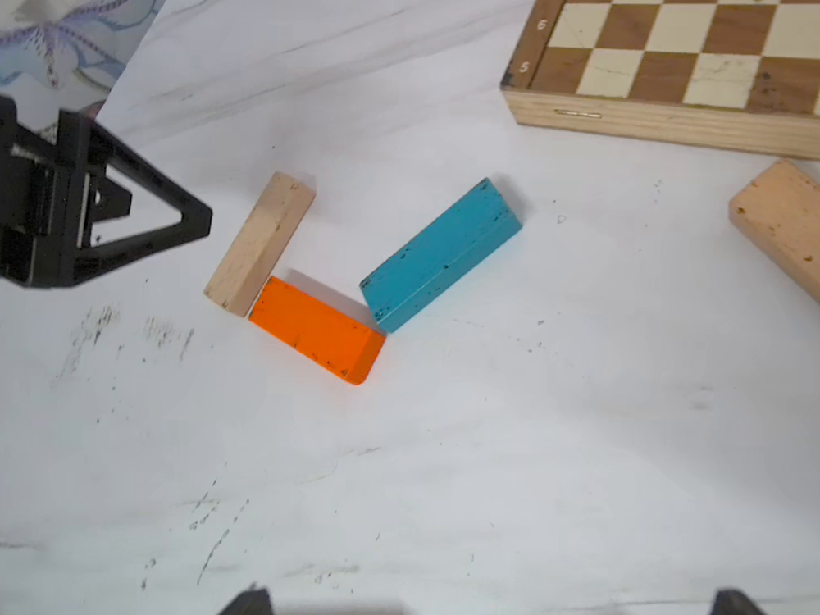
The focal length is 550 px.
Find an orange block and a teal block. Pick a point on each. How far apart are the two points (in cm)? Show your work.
Orange block: pixel (293, 316), depth ≈ 31.5 cm
Teal block: pixel (462, 237), depth ≈ 28.5 cm
Offset across the image ≈ 10.5 cm
Depth offset = 31.5 − 28.5 = 3.0 cm
Distance = √(offset across the image² + depth offset²) = √(10.5² + 3.0²) = 10.9 cm
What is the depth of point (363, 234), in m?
0.335
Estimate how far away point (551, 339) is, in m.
0.263
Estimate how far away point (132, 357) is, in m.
0.383
